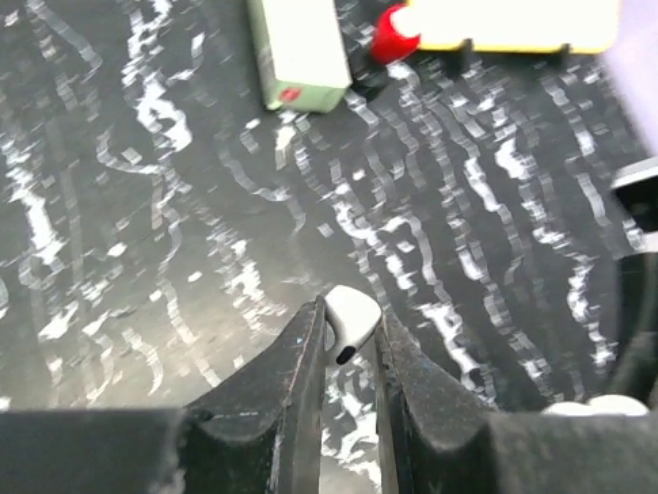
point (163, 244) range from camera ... 13.5 inches
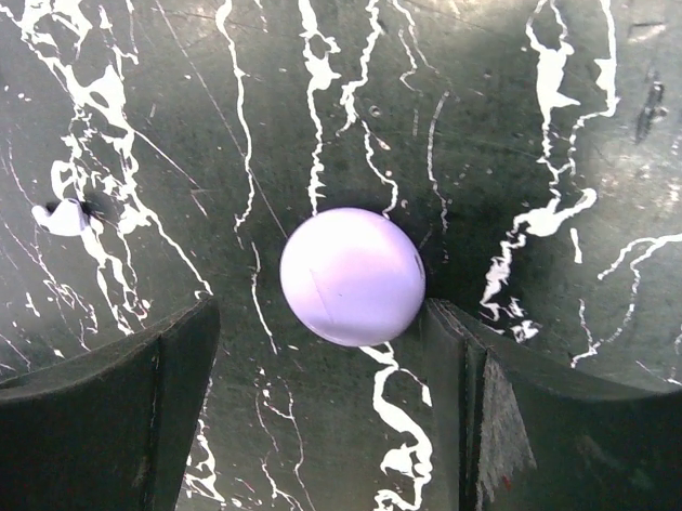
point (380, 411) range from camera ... 7.2 inches
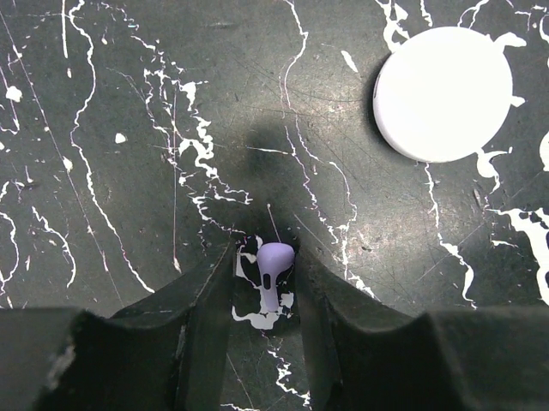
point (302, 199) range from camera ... 5.8 inches
